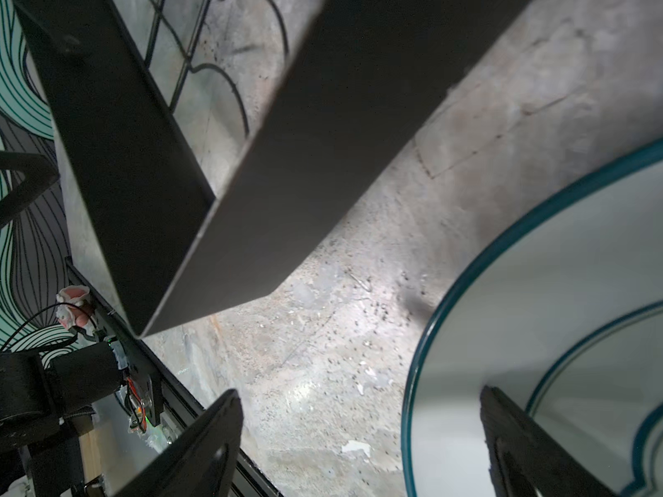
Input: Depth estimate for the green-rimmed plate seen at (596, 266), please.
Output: roughly 7.1 cm
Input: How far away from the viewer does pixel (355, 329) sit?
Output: roughly 14.0 cm
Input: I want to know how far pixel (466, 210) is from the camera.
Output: roughly 9.6 cm
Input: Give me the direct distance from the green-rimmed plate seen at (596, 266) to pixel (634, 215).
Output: roughly 1.5 cm
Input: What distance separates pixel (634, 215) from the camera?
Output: roughly 6.4 cm
